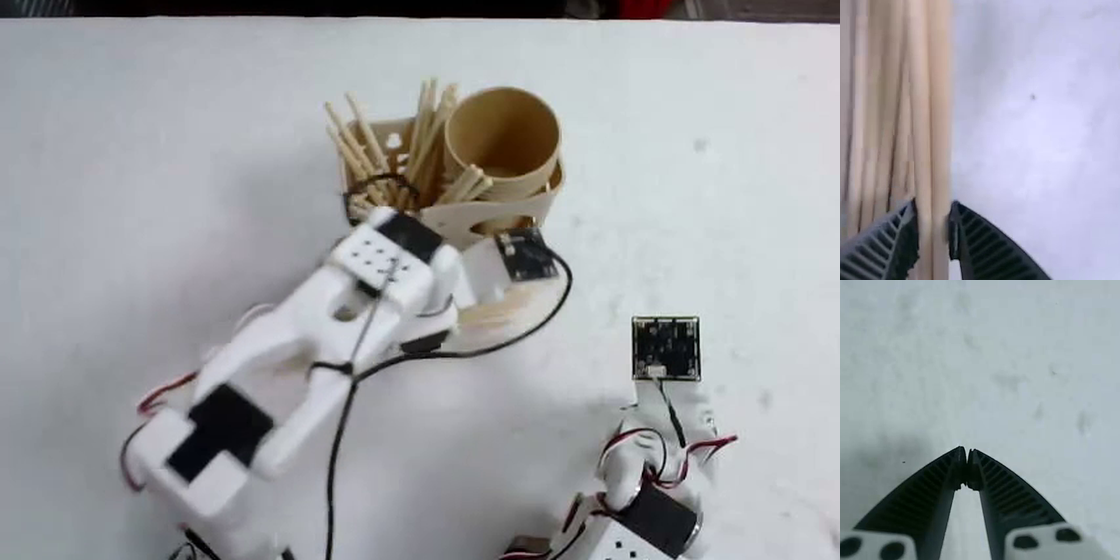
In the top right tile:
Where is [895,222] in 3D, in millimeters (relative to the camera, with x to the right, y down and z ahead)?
(-27, 26, 118)

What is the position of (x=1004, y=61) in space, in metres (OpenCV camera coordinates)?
(0.009, -0.028, 0.137)

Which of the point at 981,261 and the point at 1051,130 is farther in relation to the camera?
the point at 1051,130

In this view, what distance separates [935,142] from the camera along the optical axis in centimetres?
13.1

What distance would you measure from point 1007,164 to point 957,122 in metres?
0.028

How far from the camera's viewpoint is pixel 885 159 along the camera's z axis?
0.138 m

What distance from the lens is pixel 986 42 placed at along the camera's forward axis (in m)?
0.134

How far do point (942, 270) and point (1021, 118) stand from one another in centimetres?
6.6

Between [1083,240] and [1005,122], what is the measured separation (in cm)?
6.7

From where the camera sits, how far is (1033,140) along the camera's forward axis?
15.1 centimetres

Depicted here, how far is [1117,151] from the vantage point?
156 mm

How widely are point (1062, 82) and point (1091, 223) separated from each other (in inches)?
2.58

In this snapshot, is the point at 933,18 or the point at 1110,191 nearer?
the point at 933,18

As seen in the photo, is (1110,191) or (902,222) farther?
(1110,191)

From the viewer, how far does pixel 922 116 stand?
125mm

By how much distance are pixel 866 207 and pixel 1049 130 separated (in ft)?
0.255

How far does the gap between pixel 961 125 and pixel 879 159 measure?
0.034 metres

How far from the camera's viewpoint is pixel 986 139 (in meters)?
0.149

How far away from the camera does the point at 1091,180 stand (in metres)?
0.160

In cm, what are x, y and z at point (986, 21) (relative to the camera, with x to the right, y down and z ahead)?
(0.2, -4.1, 13.1)

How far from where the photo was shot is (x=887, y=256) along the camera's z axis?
0.335 ft
